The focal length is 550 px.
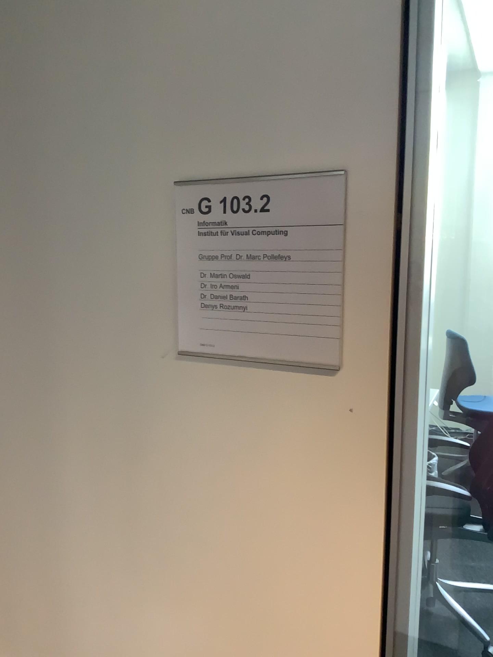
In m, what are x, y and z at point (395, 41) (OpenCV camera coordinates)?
(0.15, -0.28, 0.55)

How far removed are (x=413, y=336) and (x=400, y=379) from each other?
5 cm

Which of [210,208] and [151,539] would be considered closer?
[210,208]

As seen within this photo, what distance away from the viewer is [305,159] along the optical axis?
0.60 metres

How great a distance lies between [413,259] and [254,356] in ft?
0.71

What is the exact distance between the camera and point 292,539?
663mm

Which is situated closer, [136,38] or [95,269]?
[136,38]

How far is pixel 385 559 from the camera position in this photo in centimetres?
62

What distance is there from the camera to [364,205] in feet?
1.90

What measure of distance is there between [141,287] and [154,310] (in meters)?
0.04

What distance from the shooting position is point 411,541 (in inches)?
24.2

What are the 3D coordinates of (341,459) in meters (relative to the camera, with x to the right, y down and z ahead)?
(0.11, 0.16, 0.62)

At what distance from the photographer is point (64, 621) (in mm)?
861

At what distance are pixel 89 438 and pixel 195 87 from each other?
495 mm

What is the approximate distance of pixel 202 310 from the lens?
683 millimetres

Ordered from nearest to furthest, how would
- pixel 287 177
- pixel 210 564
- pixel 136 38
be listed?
pixel 287 177
pixel 136 38
pixel 210 564

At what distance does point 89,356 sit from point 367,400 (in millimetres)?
391

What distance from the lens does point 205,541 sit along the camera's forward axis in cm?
72

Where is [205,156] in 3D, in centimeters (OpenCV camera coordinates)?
(-5, -19, 65)

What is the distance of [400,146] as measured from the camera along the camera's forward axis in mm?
563

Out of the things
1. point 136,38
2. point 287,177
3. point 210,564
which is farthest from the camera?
point 210,564

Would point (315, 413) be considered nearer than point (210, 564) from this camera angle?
Yes

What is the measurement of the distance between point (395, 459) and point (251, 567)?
0.24 meters
